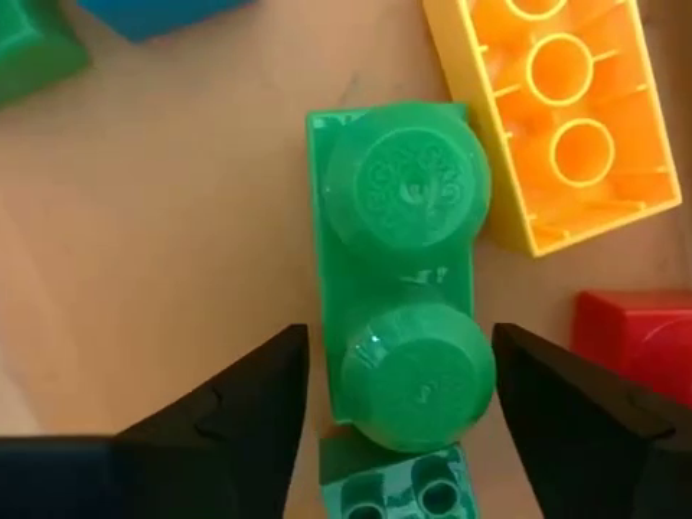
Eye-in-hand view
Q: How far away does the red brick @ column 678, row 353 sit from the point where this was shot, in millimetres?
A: The red brick @ column 678, row 353 appears at a camera distance of 91 millimetres.
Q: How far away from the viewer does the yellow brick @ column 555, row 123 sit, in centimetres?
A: Along the camera's viewing axis, the yellow brick @ column 555, row 123 is 9.3 centimetres out.
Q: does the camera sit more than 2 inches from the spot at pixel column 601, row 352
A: Yep.
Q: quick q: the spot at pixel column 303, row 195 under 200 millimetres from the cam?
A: Yep.
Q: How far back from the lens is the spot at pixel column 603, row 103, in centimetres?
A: The spot at pixel column 603, row 103 is at a depth of 9.5 centimetres.
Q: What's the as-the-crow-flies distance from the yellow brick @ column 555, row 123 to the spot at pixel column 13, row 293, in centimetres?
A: Straight-line distance, the yellow brick @ column 555, row 123 to the spot at pixel column 13, row 293: 12.7 centimetres.
